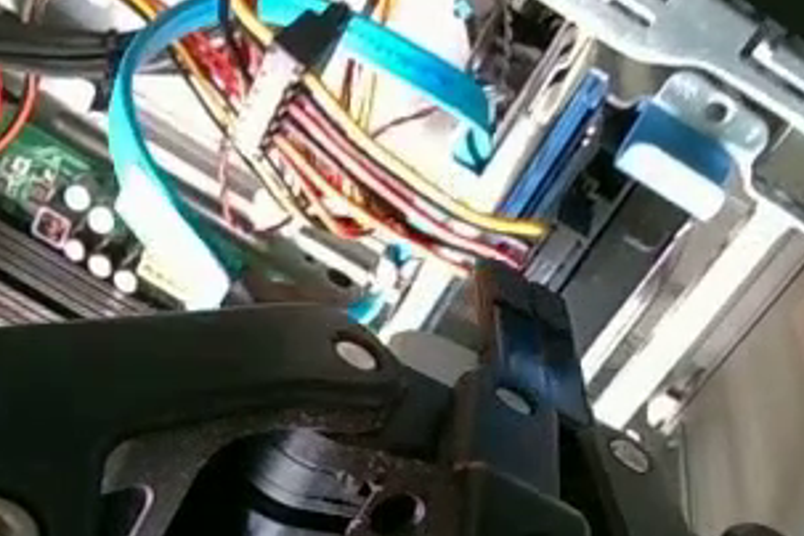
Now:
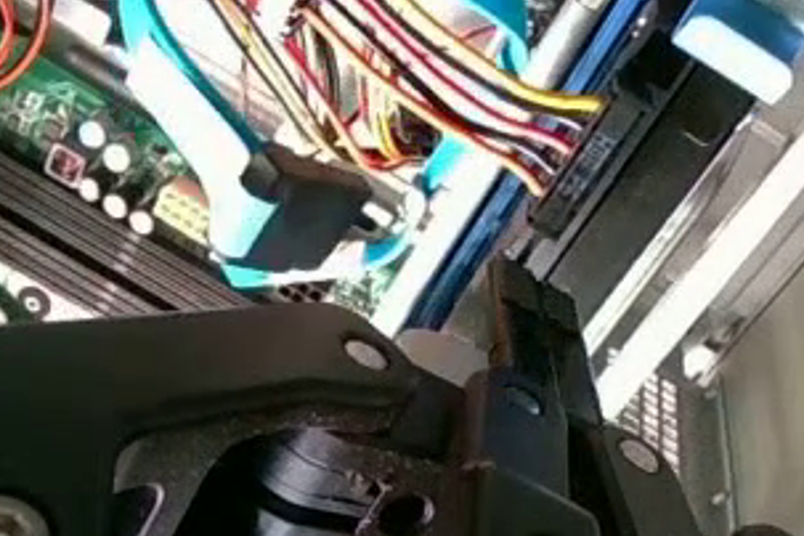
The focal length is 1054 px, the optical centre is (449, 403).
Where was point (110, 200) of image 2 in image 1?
[94, 260]
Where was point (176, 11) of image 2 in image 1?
[155, 90]
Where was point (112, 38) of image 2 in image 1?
[97, 106]
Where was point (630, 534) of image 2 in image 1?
on the gripper
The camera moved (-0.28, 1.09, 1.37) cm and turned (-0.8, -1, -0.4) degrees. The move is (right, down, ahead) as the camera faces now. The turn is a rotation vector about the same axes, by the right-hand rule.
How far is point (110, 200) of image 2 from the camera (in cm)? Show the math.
Same point in image 1: (94, 260)
Lens distortion: small
Corrected for the turn = (94, 260) rotated by (0.8, 1, 0.4) degrees = (115, 243)
Shift in y = 243 - 200 = 43 px
Pixels from centre = 243 - 403 = -160 px
Depth = (focal length * move down - pixels from centre * move ahead) / shift = (1054 * 1.09 - (-160) * 1.37) / 43 = (1148.86 - (-219.2)) / 43 = 1368.06 / 43 = 31.8 cm
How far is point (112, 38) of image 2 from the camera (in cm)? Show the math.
Same point in image 1: (97, 106)
Lens distortion: small
Corrected for the turn = (97, 106) rotated by (0.8, 1, 0.4) degrees = (118, 89)
Shift in y = 89 - 38 = 51 px
Pixels from centre = 89 - 403 = -314 px
Depth = (focal length * move down - pixels from centre * move ahead) / shift = (1054 * 1.09 - (-314) * 1.37) / 51 = (1148.86 - (-430.18)) / 51 = 1579.04 / 51 = 31.0 cm
